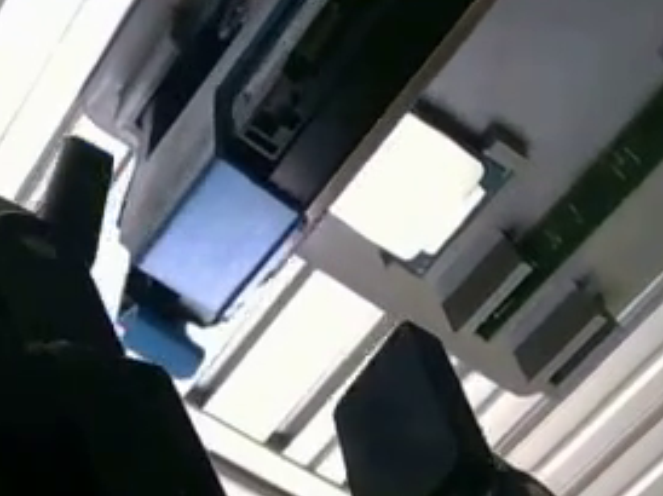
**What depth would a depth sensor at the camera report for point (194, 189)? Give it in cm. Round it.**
17 cm

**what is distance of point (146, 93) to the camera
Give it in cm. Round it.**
30 cm

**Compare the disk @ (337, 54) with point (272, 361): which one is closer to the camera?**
the disk @ (337, 54)

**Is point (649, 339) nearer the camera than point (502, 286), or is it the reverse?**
point (502, 286)

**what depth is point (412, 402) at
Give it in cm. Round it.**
14 cm

